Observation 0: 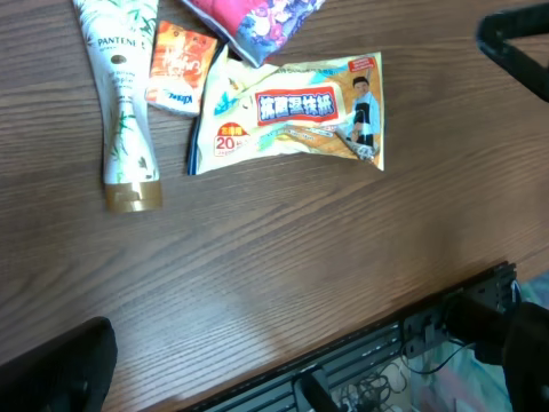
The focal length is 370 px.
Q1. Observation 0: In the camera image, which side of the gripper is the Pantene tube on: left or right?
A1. left

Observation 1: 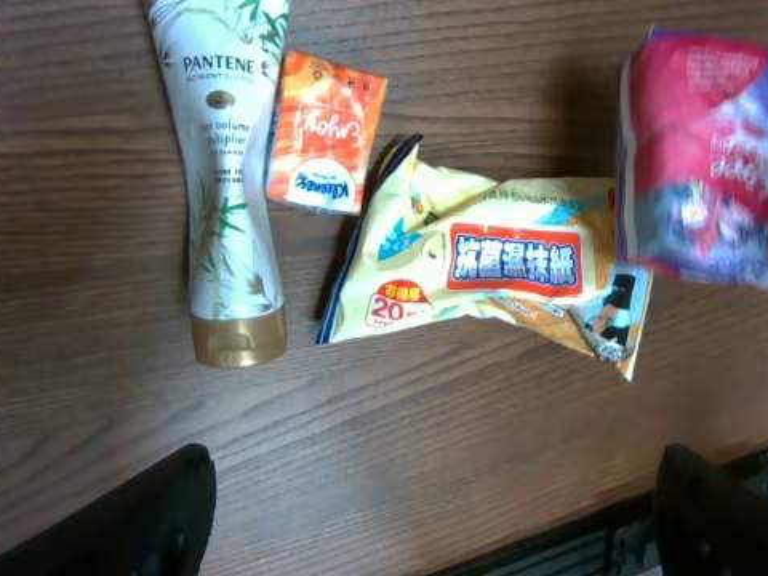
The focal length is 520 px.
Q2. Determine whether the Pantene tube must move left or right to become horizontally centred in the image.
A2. right

